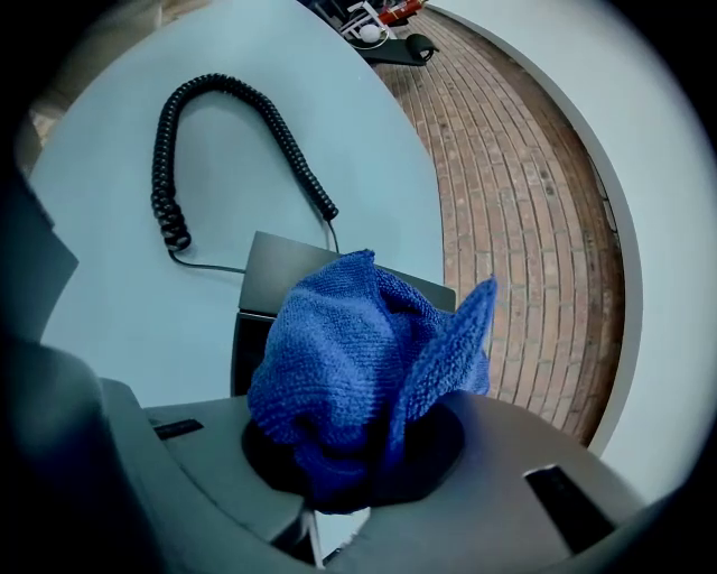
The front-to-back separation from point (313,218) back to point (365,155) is 52 millimetres.
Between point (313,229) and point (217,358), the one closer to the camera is point (217,358).
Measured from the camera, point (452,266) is 593 millimetres away.
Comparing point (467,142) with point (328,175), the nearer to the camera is point (328,175).
